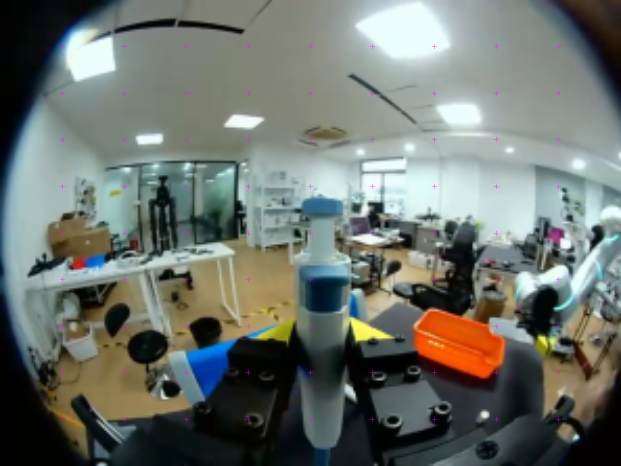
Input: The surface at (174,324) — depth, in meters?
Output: Approximately 1.58 m
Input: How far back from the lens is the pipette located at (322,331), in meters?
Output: Approximately 0.08 m
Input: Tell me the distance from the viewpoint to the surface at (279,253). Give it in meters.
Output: Approximately 4.33 m
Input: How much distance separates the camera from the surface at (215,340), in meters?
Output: Approximately 1.27 m
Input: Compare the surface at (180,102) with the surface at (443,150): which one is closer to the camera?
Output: The surface at (180,102)
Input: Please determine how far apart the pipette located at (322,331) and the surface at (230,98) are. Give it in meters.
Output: Approximately 3.16 m
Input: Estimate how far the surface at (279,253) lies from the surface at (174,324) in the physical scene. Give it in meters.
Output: Approximately 2.87 m
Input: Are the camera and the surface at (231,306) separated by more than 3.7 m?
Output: Nope
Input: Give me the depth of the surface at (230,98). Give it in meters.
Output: Approximately 2.14 m
